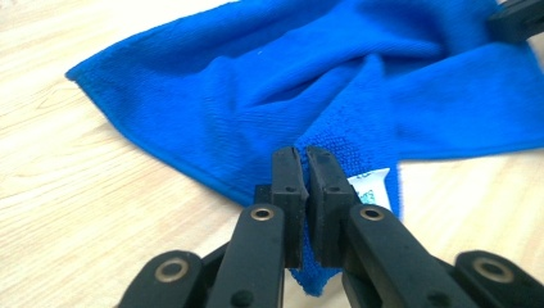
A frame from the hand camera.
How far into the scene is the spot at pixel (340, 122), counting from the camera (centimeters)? 13.6 cm.
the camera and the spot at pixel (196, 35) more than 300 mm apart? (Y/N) N.
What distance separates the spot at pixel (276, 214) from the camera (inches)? 2.8 in.
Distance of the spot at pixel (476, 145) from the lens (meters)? 0.170 m.
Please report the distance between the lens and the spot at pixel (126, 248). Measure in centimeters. 13.5 cm.
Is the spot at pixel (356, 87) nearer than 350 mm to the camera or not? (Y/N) Y.
